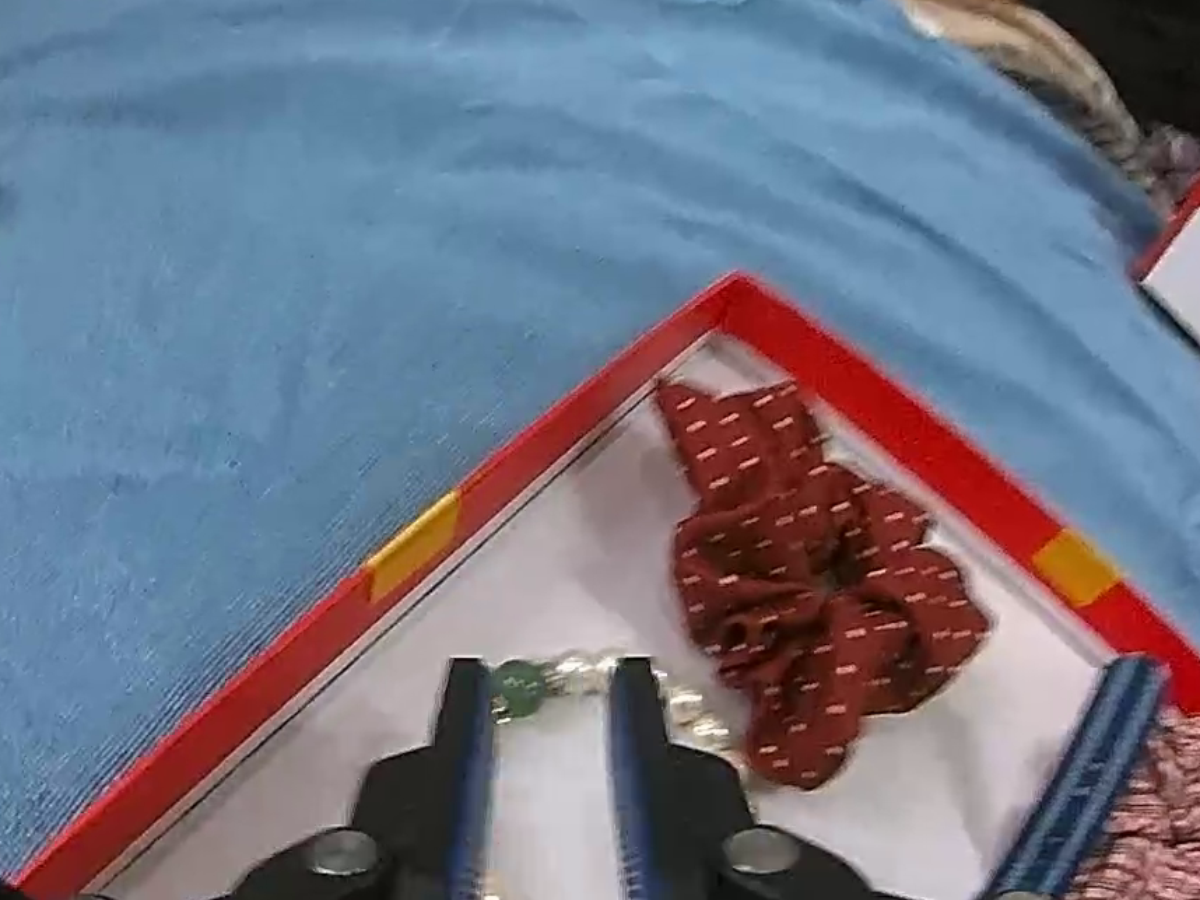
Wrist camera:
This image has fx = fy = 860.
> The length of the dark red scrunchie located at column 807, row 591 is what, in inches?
around 3.7 in
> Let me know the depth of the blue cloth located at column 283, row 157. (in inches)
around 10.1 in
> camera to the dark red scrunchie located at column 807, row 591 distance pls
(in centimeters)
around 17.7 cm
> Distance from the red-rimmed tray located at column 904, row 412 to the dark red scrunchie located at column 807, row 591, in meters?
around 0.086 m
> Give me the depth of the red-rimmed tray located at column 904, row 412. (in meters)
around 0.236 m
